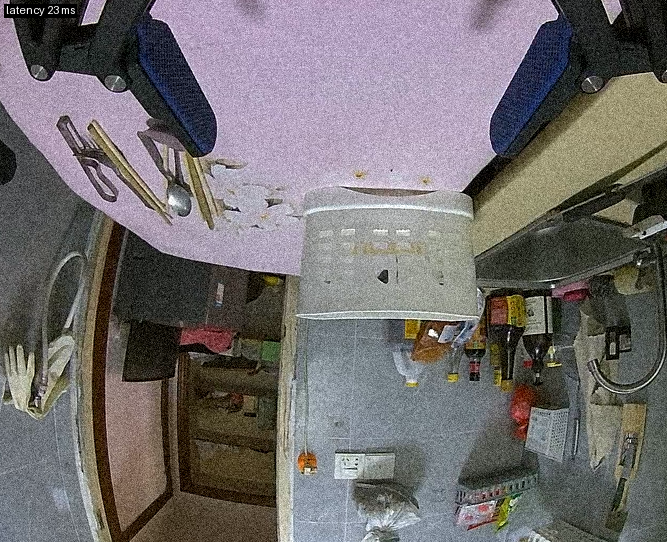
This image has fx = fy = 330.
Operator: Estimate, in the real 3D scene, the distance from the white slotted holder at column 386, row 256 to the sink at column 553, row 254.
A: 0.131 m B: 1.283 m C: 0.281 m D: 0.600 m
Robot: D
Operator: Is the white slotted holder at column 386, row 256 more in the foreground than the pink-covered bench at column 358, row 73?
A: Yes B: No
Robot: B
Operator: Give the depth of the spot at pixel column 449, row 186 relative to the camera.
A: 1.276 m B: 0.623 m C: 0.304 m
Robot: C
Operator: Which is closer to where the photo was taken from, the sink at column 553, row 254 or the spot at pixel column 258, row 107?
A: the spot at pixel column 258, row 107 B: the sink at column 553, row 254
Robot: A
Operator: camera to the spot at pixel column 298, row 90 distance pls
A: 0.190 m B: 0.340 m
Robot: A
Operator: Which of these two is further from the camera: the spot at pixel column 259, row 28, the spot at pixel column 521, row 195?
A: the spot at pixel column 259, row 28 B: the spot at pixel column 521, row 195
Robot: B
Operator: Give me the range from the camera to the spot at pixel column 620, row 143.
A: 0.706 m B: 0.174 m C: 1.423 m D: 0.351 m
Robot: B
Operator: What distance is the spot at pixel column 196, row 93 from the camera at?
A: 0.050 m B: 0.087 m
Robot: B
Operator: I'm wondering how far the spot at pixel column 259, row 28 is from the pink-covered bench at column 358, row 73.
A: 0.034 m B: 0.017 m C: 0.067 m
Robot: C
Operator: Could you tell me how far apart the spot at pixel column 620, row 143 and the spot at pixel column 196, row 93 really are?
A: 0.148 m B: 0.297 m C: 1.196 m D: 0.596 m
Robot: B
